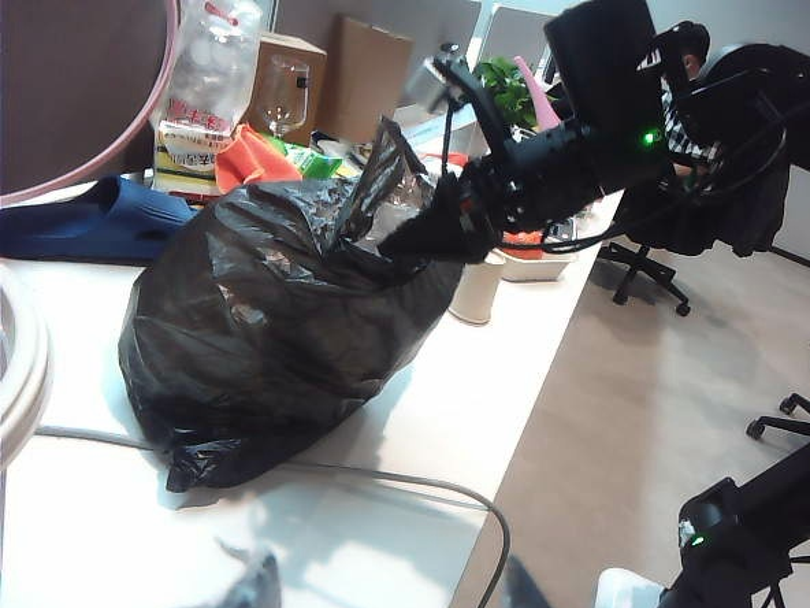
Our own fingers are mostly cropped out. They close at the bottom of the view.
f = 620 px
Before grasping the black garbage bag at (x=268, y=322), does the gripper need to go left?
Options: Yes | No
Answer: Yes
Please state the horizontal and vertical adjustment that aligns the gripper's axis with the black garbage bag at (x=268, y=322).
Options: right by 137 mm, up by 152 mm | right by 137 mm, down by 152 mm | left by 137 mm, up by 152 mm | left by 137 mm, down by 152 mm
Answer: left by 137 mm, down by 152 mm
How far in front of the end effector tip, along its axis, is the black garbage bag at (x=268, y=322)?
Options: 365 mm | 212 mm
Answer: 365 mm
